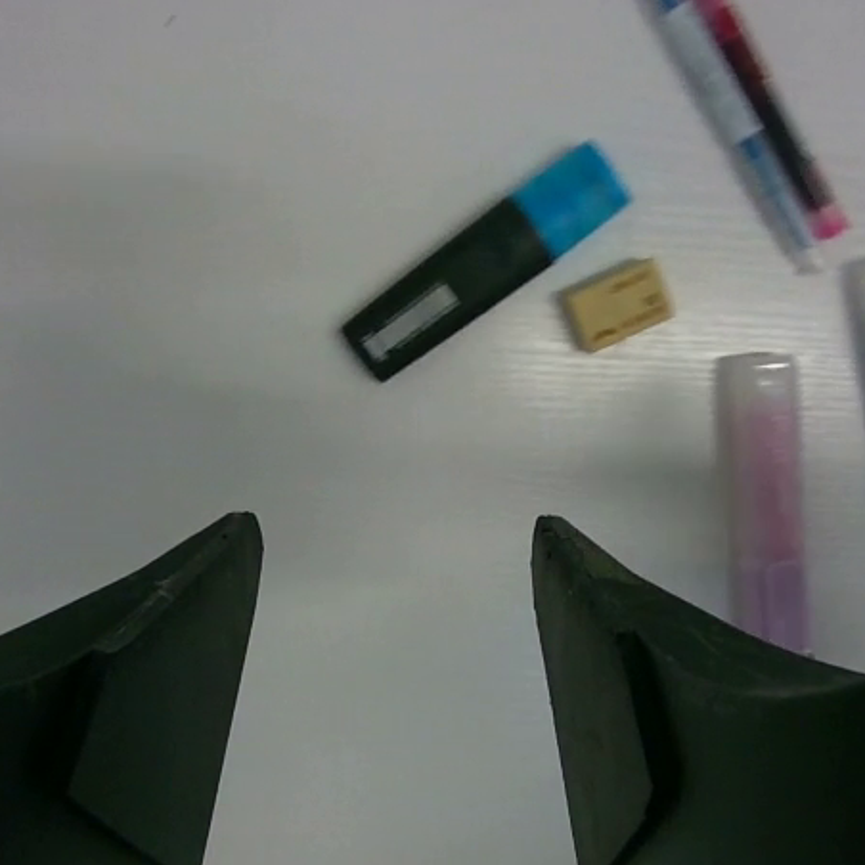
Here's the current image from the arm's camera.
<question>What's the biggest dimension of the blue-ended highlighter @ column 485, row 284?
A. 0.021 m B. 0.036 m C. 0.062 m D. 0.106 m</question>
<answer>D</answer>
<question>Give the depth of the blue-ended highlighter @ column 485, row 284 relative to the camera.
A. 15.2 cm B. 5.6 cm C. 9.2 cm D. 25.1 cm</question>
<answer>D</answer>
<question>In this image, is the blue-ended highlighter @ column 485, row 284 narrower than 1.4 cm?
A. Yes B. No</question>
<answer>B</answer>
